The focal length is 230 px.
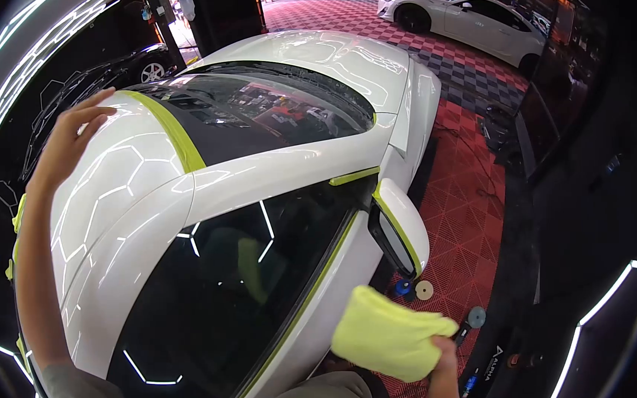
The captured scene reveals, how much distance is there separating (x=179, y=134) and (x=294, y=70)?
0.886m

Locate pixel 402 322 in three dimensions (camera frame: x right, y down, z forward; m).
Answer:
(0.124, 0.179, 0.281)

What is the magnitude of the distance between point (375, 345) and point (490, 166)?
2.251 m

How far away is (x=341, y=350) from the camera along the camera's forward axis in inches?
14.42

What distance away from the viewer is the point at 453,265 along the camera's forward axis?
1.348 meters

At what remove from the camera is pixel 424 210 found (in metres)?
1.615

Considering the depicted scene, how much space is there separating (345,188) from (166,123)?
1.355 ft

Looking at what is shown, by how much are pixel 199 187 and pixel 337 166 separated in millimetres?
297

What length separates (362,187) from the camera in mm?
579

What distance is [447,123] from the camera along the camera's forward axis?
2155 mm

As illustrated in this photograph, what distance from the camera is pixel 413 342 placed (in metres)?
0.274

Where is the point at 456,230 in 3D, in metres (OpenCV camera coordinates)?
(1.038, 0.230, 1.482)

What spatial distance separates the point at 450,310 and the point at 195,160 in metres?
1.582

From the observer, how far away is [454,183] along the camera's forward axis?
5.664ft

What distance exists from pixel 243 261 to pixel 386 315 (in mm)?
370

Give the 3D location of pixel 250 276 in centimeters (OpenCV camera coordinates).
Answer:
(-16.5, 19.0, 51.9)

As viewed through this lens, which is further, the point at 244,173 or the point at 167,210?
the point at 244,173

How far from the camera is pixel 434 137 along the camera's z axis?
6.620ft

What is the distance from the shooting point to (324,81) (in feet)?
3.224
